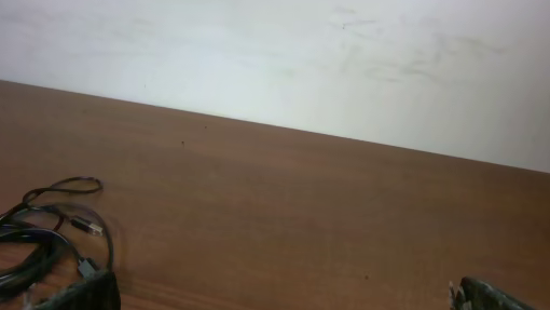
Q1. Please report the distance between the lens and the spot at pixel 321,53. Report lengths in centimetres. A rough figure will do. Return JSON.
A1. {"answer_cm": 57}

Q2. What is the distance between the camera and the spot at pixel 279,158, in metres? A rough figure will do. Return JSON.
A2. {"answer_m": 0.53}

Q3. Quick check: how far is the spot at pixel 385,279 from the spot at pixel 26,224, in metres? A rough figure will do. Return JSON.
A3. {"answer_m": 0.35}

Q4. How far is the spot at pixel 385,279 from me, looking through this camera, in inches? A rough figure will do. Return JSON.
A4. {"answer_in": 13}

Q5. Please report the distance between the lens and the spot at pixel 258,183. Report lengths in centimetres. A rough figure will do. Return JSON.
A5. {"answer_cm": 46}

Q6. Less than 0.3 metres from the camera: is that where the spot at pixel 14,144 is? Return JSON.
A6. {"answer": false}

